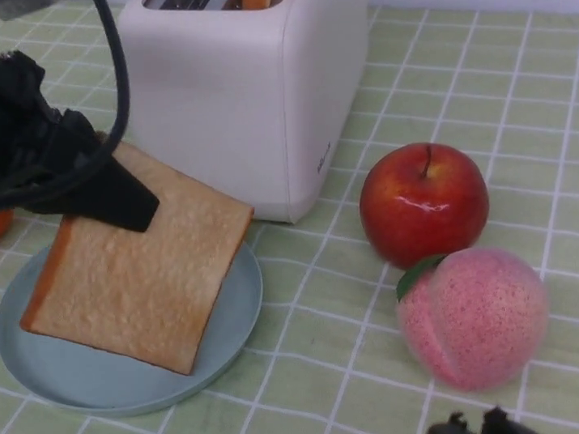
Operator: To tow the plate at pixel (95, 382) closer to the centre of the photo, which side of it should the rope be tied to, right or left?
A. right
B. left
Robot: A
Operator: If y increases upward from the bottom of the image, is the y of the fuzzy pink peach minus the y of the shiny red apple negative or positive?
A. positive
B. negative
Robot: B
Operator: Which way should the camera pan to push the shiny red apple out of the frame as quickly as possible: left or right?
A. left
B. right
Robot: A
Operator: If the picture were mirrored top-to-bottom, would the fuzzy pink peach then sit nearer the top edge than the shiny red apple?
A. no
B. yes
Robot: B
